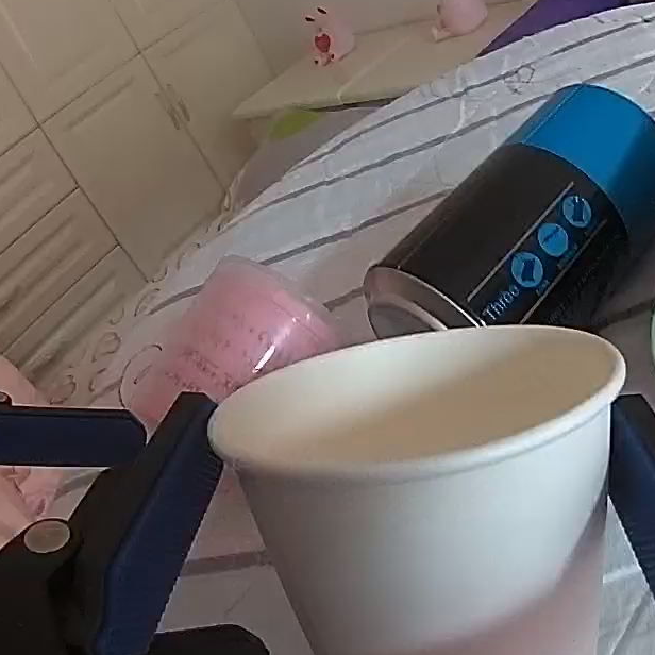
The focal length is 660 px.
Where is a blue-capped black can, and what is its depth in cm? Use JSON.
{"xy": [565, 206], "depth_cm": 19.7}
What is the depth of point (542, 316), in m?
0.186
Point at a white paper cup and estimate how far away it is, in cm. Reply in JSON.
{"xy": [422, 481], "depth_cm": 7.8}
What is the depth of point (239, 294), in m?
0.221
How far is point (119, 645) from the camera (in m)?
0.063
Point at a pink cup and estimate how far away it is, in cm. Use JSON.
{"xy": [246, 326], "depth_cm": 21.3}
